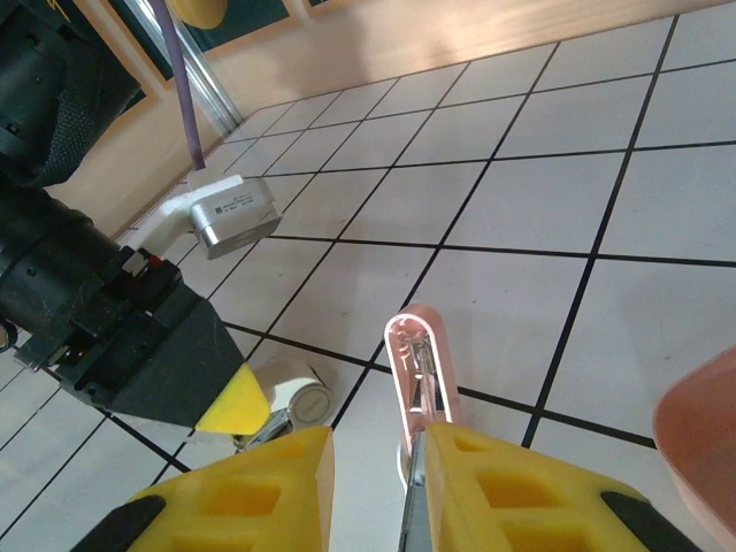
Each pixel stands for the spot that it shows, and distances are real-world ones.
The Euclidean distance from the point at column 405, row 493 to the point at column 408, row 281 measures 14.0 centimetres.
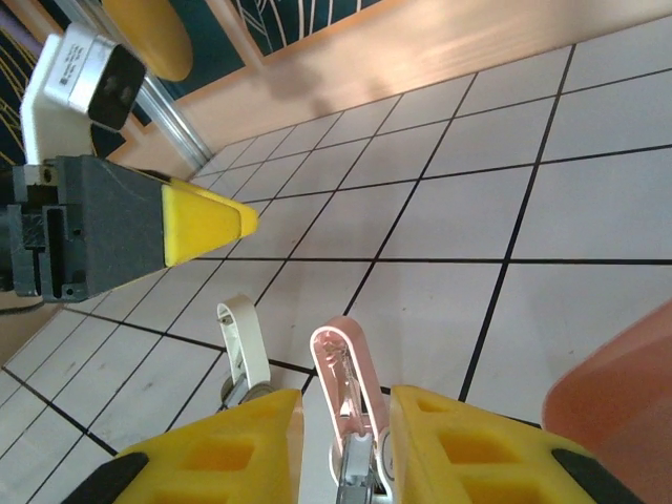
The Euclidean distance from the point at column 90, row 459 to the point at column 526, row 186 measures 38.7 centimetres.
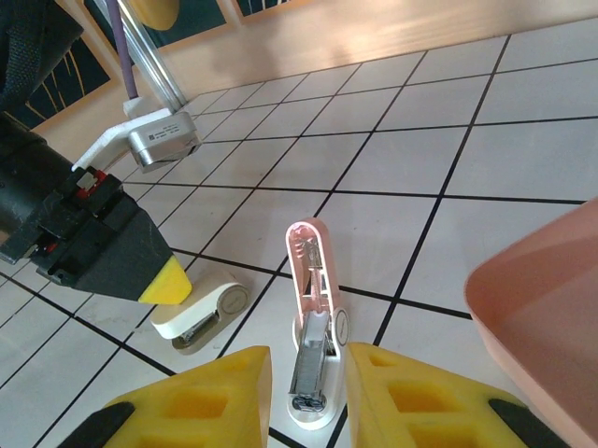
The Euclidean distance from the point at column 163, row 133 to the point at column 246, row 297 measures 12.8 centimetres.
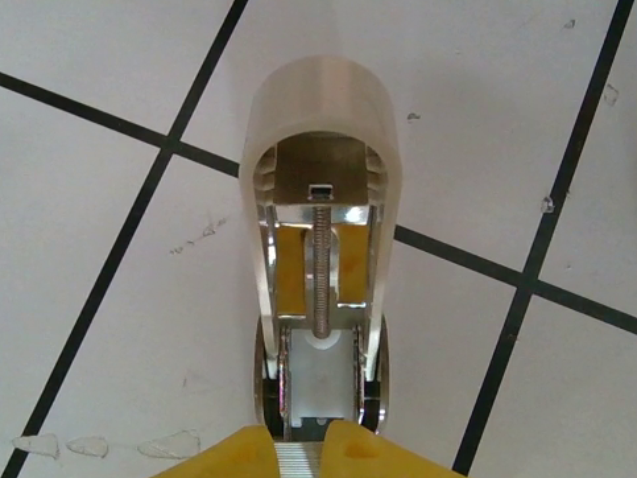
The Euclidean distance from the point at column 631, row 279 to the point at column 573, row 143 measures 3.7 centimetres.
